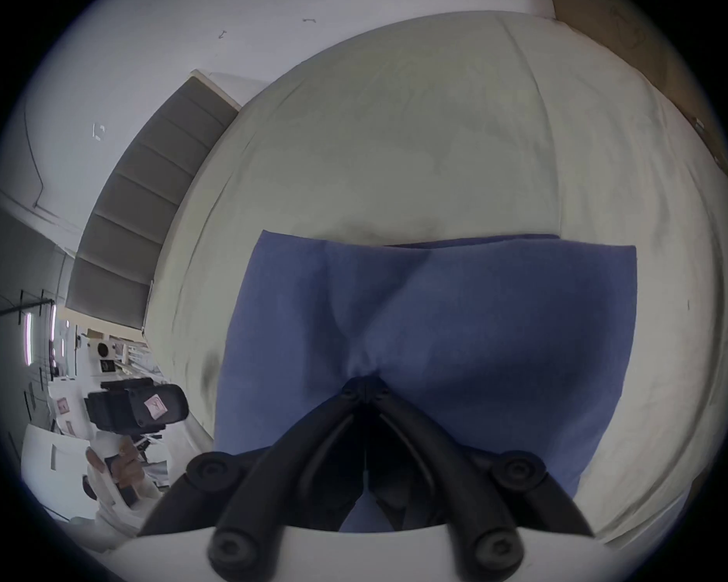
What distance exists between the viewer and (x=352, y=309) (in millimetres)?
122

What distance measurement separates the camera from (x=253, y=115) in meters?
0.470

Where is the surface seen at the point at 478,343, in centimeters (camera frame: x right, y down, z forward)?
(5.3, 2.5, 9.3)

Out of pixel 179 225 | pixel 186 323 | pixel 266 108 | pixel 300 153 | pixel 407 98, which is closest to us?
pixel 407 98

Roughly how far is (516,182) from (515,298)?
0.080 metres

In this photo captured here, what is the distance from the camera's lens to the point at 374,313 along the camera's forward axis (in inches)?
4.67

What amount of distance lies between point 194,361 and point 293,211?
0.234 metres

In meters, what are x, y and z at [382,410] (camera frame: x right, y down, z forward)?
(0.007, 0.045, 0.074)

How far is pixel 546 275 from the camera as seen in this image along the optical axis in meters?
0.086

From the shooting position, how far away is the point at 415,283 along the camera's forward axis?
4.46 inches

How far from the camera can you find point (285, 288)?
0.433ft

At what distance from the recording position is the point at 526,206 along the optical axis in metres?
0.103

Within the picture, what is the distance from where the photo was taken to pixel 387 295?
4.62 inches

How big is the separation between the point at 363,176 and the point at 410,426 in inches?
6.91

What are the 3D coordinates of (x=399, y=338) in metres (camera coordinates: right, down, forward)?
(0.018, 0.024, 0.110)

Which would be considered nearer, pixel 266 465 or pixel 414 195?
pixel 266 465

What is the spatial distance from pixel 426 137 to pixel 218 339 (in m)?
0.288

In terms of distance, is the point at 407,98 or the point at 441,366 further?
the point at 407,98

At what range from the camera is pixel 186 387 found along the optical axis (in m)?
0.229

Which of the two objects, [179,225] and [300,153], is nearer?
[300,153]

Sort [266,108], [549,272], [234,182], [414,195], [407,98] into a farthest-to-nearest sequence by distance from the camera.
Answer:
[266,108], [234,182], [407,98], [414,195], [549,272]

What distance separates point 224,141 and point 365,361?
2.858ft

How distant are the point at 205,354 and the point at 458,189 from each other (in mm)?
306
